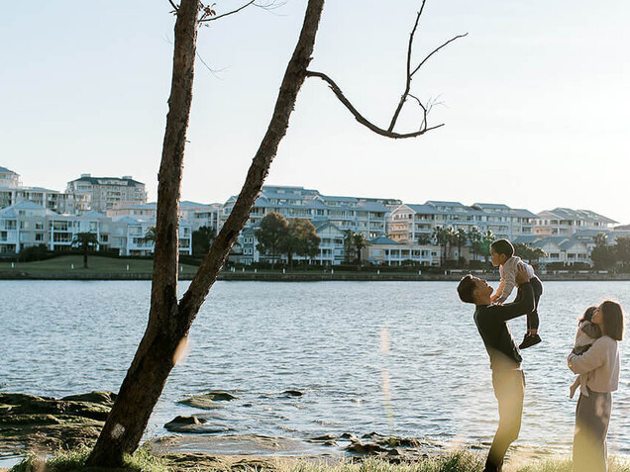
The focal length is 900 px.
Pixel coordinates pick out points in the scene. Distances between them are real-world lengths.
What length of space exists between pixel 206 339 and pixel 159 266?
116 ft

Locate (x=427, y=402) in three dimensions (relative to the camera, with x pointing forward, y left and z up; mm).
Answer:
(24311, -3096, -4589)

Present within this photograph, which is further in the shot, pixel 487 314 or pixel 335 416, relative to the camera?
pixel 335 416

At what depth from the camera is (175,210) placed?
390 inches

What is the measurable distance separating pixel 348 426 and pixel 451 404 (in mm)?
4781

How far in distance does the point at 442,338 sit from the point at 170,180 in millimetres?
38036

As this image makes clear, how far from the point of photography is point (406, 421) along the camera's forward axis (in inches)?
831

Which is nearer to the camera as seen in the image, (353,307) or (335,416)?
(335,416)

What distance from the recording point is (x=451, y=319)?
64299 mm

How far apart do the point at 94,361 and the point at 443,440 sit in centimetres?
1998

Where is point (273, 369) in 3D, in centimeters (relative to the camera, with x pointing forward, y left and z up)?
(3249, 149, -487)

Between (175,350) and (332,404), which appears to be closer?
(175,350)

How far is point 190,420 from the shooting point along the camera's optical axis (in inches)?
794

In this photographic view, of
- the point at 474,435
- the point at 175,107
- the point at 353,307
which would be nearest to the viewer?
the point at 175,107

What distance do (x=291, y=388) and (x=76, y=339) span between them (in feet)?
64.7

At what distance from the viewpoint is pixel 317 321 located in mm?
58595

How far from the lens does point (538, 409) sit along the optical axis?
23.2 metres

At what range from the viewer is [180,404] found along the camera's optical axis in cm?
2359

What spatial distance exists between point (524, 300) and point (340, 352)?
30968 mm

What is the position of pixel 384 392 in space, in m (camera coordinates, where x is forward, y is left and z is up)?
(26.30, -2.07, -4.65)

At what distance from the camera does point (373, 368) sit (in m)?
32.7

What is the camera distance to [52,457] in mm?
10596

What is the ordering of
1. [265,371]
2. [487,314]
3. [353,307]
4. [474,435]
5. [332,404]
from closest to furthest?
[487,314] → [474,435] → [332,404] → [265,371] → [353,307]
